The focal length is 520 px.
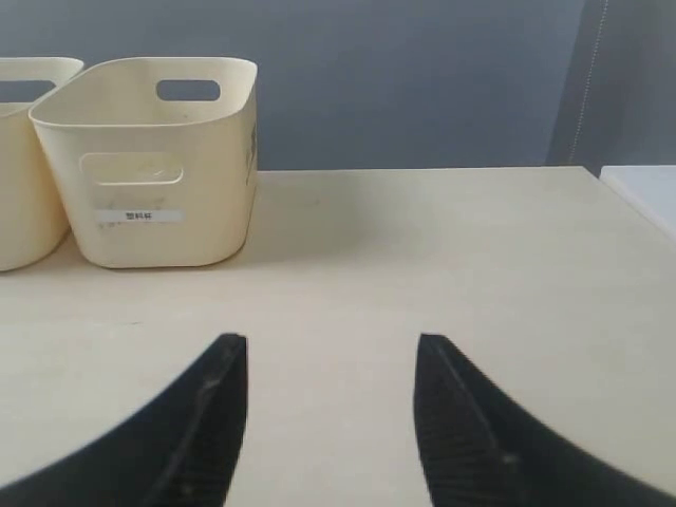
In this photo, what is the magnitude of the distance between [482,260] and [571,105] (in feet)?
1.897

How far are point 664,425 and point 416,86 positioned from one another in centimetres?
69.9

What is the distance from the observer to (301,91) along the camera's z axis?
2.999 feet

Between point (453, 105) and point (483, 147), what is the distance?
106 mm

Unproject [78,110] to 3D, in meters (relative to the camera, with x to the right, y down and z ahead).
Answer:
(-0.252, -0.118, 0.514)

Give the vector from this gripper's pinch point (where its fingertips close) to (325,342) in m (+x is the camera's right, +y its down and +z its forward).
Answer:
(-0.008, 0.054, 0.279)

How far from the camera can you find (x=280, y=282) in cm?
46.8

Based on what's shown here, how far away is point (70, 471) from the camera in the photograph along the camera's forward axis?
6.5cm

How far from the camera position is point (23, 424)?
33.2 centimetres

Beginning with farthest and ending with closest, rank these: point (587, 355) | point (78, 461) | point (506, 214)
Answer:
point (506, 214), point (587, 355), point (78, 461)

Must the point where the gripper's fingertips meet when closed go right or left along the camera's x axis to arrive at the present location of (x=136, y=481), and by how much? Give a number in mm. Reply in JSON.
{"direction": "left", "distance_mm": 23}

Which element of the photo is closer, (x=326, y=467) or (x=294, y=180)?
(x=326, y=467)

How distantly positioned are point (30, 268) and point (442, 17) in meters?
0.708

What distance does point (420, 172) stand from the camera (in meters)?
0.680

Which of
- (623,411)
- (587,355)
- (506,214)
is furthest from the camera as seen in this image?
(506,214)

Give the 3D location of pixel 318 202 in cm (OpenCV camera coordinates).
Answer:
(-2.1, -3.4, 60.7)

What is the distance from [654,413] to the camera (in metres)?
0.345

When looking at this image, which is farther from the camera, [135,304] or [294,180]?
[294,180]

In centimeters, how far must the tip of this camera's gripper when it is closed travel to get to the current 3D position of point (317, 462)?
21.8

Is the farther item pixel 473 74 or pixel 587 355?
pixel 473 74

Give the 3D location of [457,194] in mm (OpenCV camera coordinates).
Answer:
(146, -44, 626)

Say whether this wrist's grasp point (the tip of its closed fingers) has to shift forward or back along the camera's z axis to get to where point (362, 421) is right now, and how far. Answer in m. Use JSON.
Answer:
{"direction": "forward", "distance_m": 0.216}

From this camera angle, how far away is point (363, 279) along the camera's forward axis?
0.472 metres

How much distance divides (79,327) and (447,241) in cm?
34.3

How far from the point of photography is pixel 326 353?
1.279ft

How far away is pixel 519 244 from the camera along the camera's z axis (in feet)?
1.729
